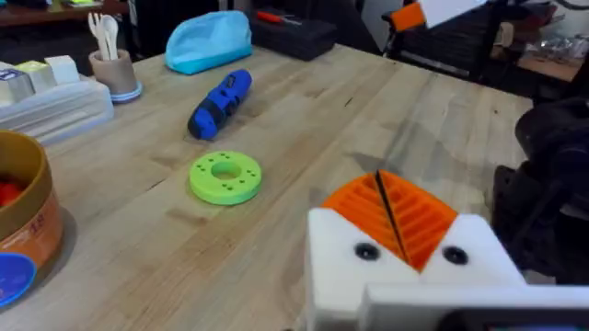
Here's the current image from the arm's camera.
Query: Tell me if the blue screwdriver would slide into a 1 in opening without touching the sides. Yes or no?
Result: no
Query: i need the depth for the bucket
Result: It's roughly 9.7 in from the lens.
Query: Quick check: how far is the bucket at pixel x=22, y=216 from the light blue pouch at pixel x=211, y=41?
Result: The distance is about 21.3 in.
